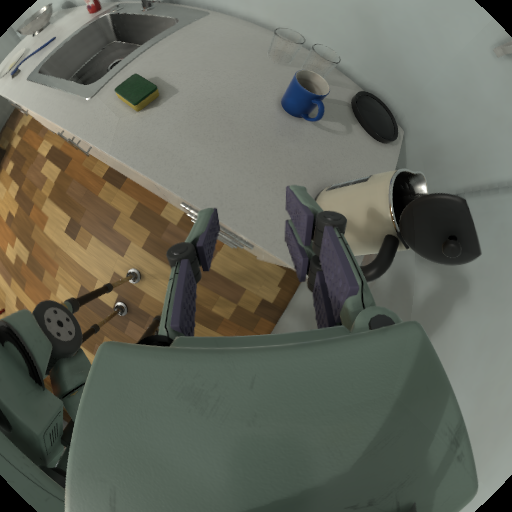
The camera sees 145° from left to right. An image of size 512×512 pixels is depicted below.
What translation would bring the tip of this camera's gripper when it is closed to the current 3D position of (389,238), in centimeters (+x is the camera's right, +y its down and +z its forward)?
(18.1, -0.6, 10.1)

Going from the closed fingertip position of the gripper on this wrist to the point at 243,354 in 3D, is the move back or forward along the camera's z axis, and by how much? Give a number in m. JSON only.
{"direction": "back", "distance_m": 0.093}

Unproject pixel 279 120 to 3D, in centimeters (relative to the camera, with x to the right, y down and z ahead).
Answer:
(5.2, -29.8, 37.6)

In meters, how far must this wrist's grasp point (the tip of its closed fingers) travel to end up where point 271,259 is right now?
0.75

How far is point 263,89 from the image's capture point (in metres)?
0.36

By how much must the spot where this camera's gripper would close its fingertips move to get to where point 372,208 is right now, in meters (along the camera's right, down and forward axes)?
(0.163, -0.048, 0.115)

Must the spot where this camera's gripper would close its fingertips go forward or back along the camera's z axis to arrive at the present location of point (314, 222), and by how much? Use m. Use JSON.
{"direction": "back", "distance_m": 0.028}

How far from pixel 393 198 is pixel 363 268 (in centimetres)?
19.2

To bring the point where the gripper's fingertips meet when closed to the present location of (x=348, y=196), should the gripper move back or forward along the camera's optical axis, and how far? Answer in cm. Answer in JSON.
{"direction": "forward", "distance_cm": 16.3}

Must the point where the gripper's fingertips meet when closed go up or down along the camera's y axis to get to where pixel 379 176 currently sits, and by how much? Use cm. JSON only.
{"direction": "up", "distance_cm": 9.9}

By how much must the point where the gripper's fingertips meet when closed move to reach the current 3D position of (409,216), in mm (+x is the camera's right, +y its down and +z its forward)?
(171, -26, 47)

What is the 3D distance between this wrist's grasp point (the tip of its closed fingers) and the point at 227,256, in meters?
1.16

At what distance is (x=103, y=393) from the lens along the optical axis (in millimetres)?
26

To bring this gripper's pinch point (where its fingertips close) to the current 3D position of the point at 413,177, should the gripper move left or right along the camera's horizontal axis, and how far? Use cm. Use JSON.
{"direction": "right", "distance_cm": 26.1}

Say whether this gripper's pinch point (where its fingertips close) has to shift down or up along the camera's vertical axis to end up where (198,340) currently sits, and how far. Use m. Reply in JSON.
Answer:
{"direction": "down", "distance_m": 0.038}

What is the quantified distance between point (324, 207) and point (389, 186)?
0.14 metres

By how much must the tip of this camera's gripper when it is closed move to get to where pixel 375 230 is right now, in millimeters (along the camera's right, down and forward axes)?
(172, -18, 123)

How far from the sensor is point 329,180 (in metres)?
0.41

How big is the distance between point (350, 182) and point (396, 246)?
14.2 centimetres

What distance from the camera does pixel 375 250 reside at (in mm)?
290
